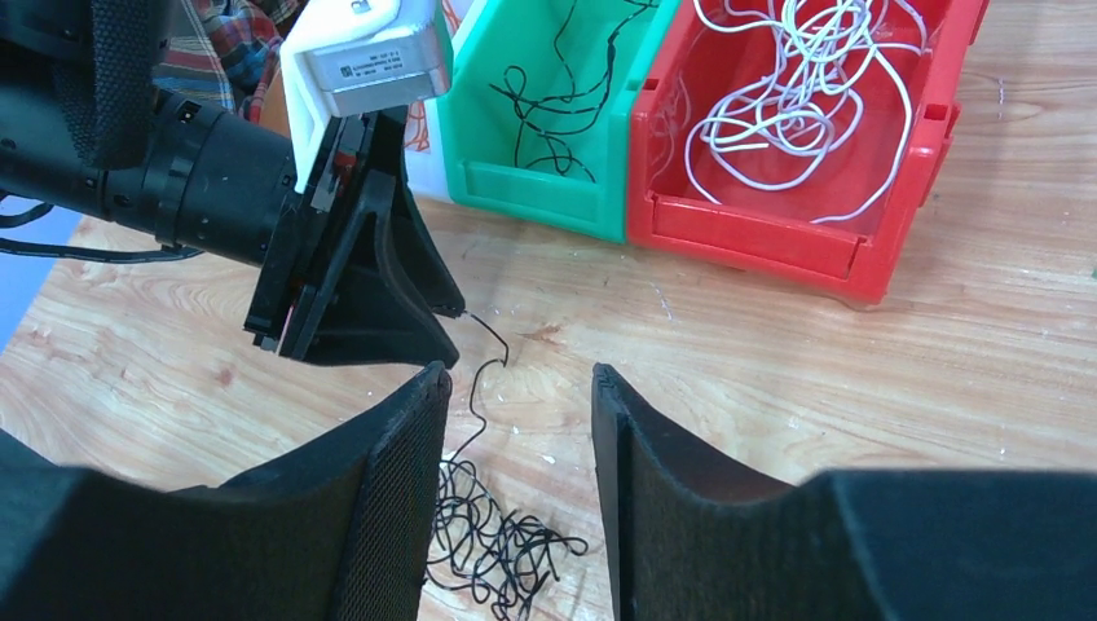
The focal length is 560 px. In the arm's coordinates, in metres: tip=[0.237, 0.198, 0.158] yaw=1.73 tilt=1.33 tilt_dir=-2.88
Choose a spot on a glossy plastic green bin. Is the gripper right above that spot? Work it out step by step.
Glossy plastic green bin: pixel (562, 193)
Where the gripper would land: (650, 466)
Offset right in the image ≈ -0.025 m
Offset up in the image ≈ 0.138 m
Image right, in the arm's axes = (cos(yaw), sin(yaw)) = (cos(1.73), sin(1.73)) = (-0.159, 0.987)
Image up, in the arm's axes = (-sin(yaw), cos(yaw)) = (-0.987, -0.159)
Move = offset right · image right + offset up · image up = -0.025 · (-0.159, 0.987) + 0.138 · (-0.987, -0.159) = (-0.132, -0.047) m
New position = tip + move = (0.237, 0.198) + (-0.132, -0.047) = (0.105, 0.151) m
Distance to move = √((-0.132)² + (-0.047)²) = 0.140 m
Lined up (within 0.02 m)? 0.140 ≥ 0.02, so no
